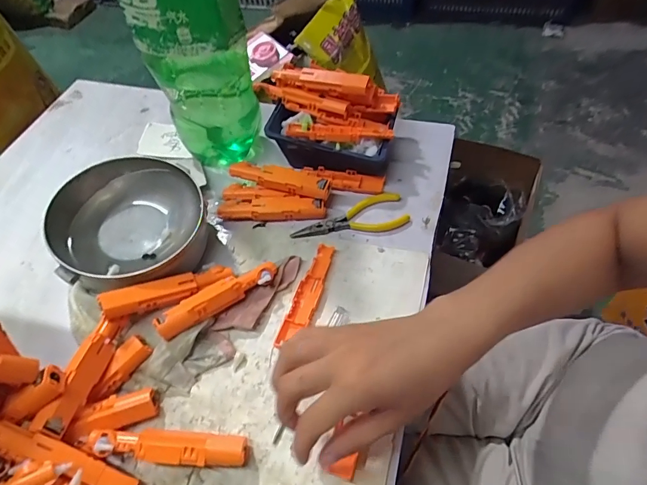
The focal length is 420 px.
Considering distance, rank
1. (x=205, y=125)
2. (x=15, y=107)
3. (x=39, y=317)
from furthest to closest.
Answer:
(x=15, y=107), (x=205, y=125), (x=39, y=317)

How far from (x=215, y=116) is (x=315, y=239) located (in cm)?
17.9

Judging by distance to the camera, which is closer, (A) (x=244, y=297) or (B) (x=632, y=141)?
(A) (x=244, y=297)

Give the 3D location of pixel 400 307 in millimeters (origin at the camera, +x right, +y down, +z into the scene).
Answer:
(74, 62, 405)

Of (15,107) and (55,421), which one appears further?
(15,107)

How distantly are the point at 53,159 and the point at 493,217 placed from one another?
35.08 inches

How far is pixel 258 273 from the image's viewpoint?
0.405m

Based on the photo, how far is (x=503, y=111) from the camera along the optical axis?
1.457 m

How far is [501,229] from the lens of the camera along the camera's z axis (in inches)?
40.31

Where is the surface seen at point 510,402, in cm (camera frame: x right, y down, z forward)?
(18.9, 16.2, 42.6)

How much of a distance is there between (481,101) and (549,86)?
0.247 metres

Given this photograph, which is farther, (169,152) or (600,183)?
(600,183)

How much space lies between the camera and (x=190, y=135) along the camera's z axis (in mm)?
502

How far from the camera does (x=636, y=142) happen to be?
1.304m

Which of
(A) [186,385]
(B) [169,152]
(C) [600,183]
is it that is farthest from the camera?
(C) [600,183]

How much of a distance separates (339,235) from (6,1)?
213.7 centimetres

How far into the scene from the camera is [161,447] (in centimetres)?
31.8

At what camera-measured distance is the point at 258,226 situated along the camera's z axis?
0.473 meters

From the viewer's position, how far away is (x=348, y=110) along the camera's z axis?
0.478m

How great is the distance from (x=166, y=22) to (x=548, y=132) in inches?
52.68

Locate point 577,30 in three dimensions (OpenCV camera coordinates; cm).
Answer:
(94.0, -78.5, 156.4)

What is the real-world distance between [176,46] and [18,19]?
6.530ft

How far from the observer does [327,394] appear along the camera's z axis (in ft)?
0.862
